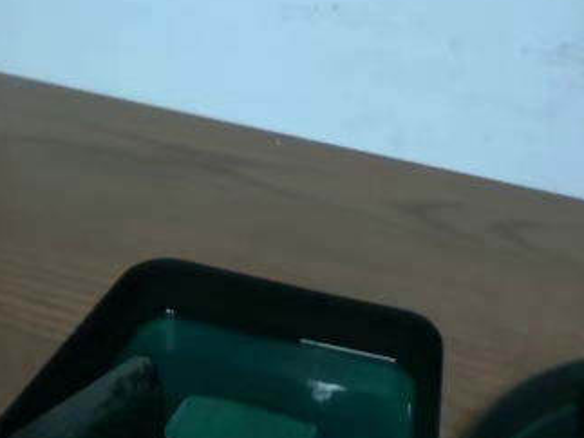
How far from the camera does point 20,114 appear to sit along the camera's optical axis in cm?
62.9

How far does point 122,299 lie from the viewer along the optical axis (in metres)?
0.360

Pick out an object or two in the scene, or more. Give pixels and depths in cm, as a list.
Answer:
- pale wall (516,4): 51.1 cm

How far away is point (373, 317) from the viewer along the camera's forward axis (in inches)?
14.10

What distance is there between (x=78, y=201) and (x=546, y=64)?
0.436 metres

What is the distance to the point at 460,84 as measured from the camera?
22.09 inches

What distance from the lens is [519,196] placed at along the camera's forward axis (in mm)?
582

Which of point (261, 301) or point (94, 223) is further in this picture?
point (94, 223)

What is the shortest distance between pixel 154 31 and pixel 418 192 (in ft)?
1.045

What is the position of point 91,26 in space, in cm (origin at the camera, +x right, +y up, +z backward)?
(-20.8, 20.3, -63.7)

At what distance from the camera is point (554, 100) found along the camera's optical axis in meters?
0.545

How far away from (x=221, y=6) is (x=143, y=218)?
0.237m

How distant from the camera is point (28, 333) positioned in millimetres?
375

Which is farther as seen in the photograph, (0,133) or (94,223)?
(0,133)

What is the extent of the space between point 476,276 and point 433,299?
0.053m

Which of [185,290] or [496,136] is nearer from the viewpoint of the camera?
[185,290]

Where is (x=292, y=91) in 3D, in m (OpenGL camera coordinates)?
(0.001, 0.133, -0.612)

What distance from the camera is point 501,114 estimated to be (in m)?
0.565
